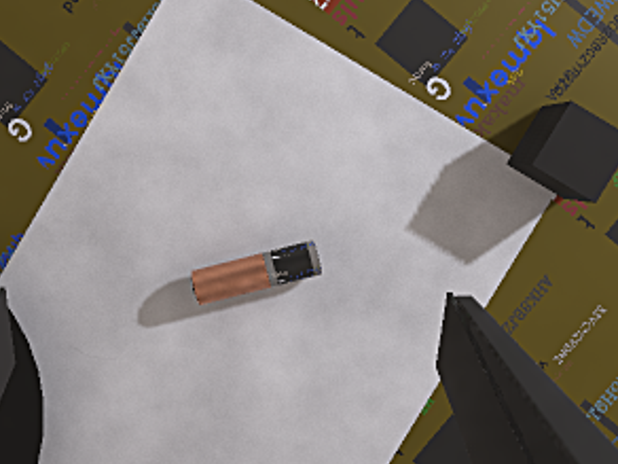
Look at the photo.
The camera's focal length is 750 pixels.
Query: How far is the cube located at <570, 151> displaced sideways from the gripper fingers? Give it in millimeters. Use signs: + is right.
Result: 162
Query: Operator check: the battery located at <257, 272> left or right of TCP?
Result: right
